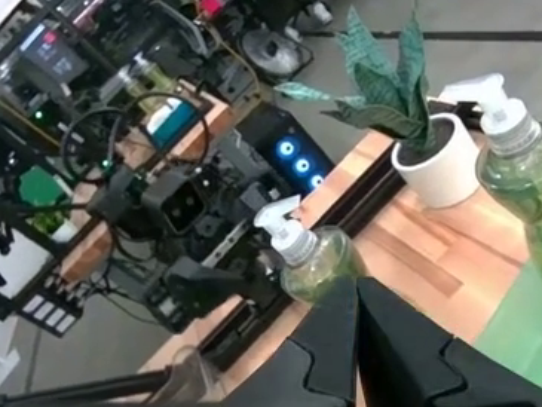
The surface at column 39, row 52 vs the surface at column 527, row 329: how much deeper into the scene is the first? Give it in meters. Digits only.
=> 2.52
The surface at column 324, row 63 vs the surface at column 504, row 285: how much deeper into the scene is the first? Give it in meters. Digits only.
=> 3.30
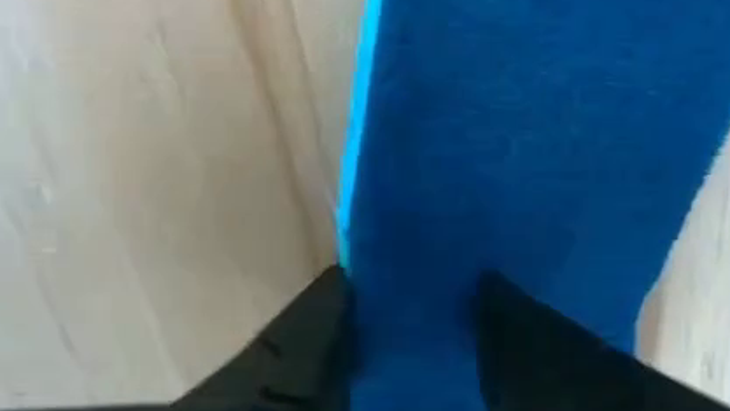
The surface at column 4, row 403 vs the surface at column 597, row 20: how much deeper into the scene is the first? Give it in meters. Digits only.
=> 0.03
The surface at column 298, row 243 vs the surface at column 317, row 375: how much deeper into the scene is the first? Give it in meters. Digits only.
=> 0.05
